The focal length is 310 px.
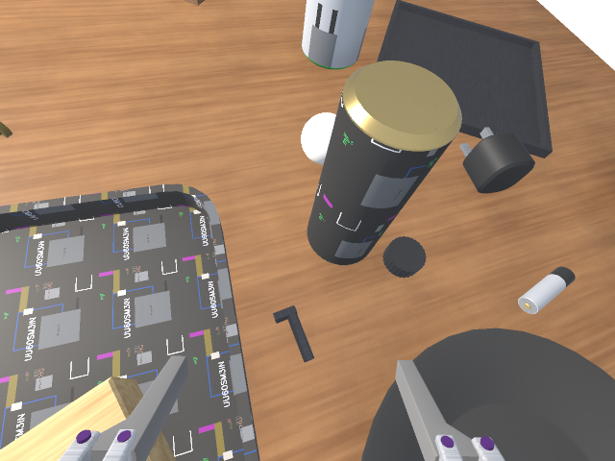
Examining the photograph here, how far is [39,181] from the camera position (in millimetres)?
239

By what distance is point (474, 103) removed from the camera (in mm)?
344

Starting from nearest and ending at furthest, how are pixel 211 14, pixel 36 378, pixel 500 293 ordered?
pixel 36 378, pixel 500 293, pixel 211 14

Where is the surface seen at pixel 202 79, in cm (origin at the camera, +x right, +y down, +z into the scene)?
(-10.6, -15.2, 31.3)

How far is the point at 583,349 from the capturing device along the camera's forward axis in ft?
0.76

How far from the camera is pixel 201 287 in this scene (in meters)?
0.21

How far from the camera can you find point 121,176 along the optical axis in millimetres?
250

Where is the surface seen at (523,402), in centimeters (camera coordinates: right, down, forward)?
(14.0, 11.2, 20.3)

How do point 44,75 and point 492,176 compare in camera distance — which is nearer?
point 492,176

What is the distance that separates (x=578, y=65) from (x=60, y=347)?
0.62 m

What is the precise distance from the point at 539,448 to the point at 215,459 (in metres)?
0.20

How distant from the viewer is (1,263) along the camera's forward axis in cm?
20.5

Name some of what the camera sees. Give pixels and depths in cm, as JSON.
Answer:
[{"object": "ball", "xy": [317, 136], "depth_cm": 24.7}, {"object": "tray", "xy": [123, 312], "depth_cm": 20.1}, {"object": "hex key", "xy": [296, 330], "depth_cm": 20.5}, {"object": "can", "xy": [379, 155], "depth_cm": 12.9}, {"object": "charger", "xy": [497, 161], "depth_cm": 25.6}, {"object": "battery", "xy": [546, 290], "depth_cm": 23.3}]

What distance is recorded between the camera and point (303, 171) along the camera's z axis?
0.902ft

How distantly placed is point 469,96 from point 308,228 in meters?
0.26

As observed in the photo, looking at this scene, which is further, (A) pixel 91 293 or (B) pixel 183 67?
(B) pixel 183 67

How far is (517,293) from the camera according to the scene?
0.804ft

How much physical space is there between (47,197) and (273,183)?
169mm
